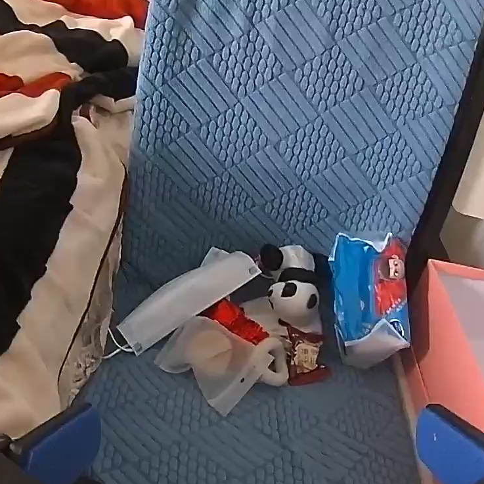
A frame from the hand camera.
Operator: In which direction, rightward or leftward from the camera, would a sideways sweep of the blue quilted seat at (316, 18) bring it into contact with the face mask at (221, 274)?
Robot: leftward
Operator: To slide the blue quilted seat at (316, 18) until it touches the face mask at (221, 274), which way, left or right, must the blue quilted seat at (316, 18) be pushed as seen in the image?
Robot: left
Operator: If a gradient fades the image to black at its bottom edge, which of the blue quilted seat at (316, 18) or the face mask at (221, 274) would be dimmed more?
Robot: the face mask
